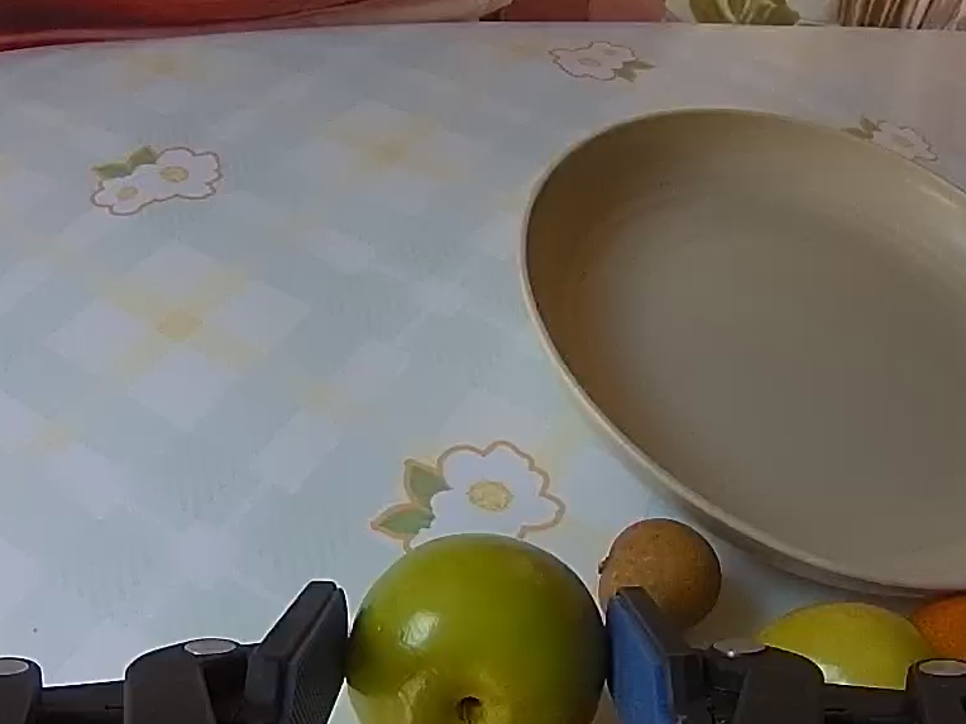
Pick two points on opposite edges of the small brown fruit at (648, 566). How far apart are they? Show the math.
True size: about 2.8 cm
Edge pixels: (606, 556), (720, 585)
Apparent size = sqrt((720 - 606)^2 + (585 - 556)^2) = 118 px
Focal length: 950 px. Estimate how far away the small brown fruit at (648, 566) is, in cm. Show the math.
Distance = focal length * true size / apparent size = 950 * 2.8 / 118 = 22.5 cm
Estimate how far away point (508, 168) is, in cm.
33.9
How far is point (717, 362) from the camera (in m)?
0.278
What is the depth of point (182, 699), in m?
0.090
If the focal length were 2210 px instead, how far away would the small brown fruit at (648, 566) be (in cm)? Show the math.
Distance = focal length * true size / apparent size = 2210 * 2.8 / 118 = 52.4 cm
